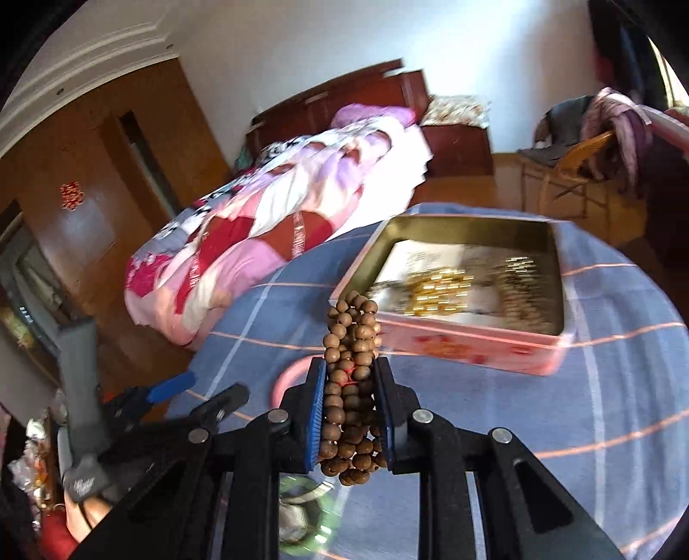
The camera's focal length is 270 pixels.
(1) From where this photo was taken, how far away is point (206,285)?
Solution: Roughly 2.1 ft from the viewpoint.
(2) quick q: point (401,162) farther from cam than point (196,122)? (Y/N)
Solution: N
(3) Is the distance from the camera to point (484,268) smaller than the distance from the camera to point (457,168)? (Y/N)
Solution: Y
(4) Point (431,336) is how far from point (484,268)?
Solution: Just about 0.4 ft.
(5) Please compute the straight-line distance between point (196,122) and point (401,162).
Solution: Close to 9.8 ft.
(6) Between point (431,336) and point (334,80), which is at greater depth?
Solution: It's point (334,80).
